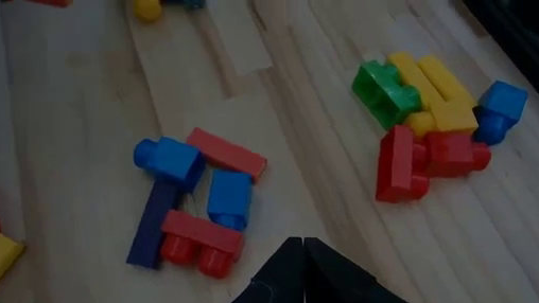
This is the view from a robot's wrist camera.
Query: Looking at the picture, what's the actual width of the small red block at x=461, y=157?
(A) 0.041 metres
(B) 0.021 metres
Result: (A) 0.041 metres
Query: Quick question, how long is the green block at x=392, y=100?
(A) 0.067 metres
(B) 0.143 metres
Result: (A) 0.067 metres
